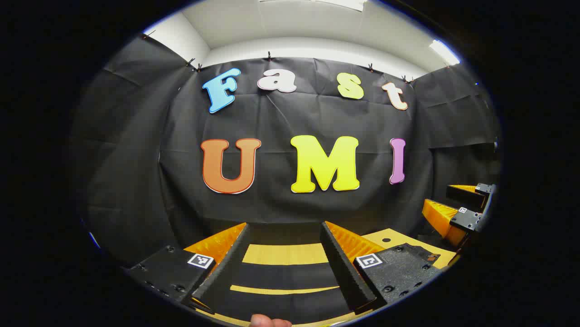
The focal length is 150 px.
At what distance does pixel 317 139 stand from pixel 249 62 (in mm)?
779

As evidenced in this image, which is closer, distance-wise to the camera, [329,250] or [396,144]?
[329,250]

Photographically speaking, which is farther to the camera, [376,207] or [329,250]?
[376,207]

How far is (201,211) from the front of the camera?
64.5 centimetres

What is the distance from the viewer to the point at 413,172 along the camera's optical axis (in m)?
0.721

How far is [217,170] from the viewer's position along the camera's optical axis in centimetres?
67.2

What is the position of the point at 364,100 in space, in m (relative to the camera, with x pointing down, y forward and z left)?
(-0.474, 0.744, -0.476)

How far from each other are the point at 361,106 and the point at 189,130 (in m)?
1.037

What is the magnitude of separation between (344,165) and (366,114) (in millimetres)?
399

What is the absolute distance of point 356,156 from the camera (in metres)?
0.712

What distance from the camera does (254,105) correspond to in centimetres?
71.1

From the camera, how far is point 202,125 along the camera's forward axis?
68.5 centimetres

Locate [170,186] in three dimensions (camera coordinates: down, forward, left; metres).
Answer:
(0.130, 0.623, 0.683)

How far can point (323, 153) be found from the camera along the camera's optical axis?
27.36 inches

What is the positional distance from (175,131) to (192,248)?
90.1cm

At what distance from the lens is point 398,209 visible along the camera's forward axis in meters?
0.702

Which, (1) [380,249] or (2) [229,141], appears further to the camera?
(2) [229,141]

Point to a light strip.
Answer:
(444,52)
